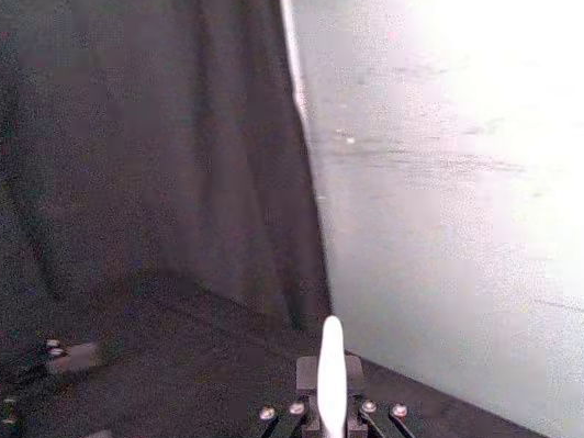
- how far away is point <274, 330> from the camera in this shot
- 0.55 meters
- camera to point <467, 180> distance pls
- 0.63 meters
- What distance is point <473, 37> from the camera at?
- 0.57 meters
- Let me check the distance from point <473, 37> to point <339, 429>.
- 0.58 meters
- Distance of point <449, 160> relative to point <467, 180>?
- 0.04 meters
